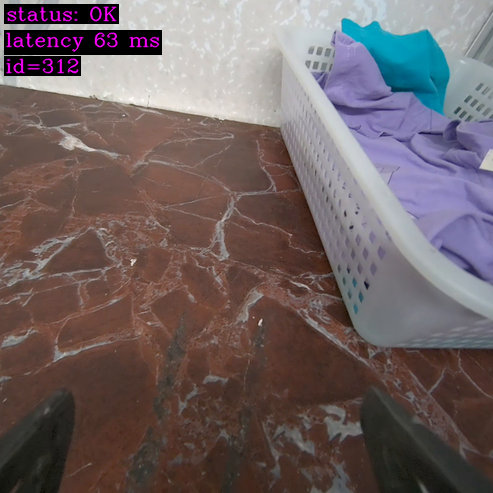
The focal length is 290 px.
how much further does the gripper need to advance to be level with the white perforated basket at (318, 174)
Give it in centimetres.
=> 17.4 cm
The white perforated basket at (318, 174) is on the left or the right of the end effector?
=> right
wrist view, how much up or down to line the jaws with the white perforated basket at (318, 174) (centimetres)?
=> 2.0 cm up
